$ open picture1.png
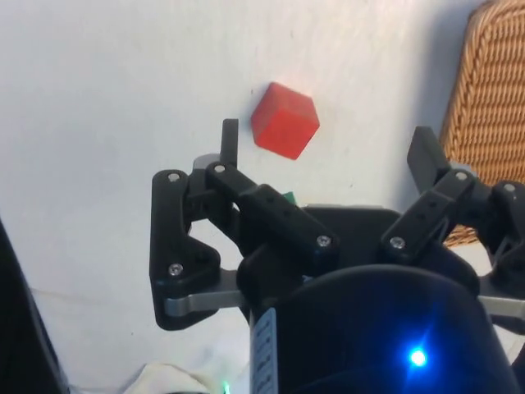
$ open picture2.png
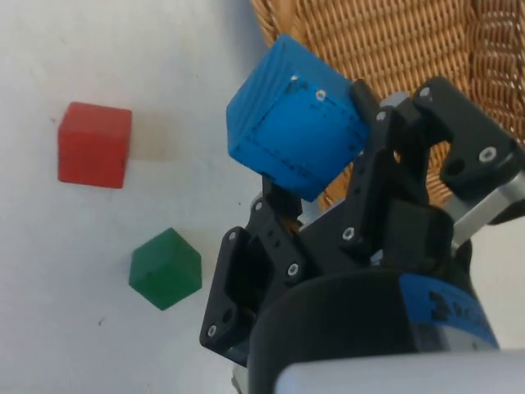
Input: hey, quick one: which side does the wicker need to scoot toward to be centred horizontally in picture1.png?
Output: left
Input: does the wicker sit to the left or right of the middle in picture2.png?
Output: right
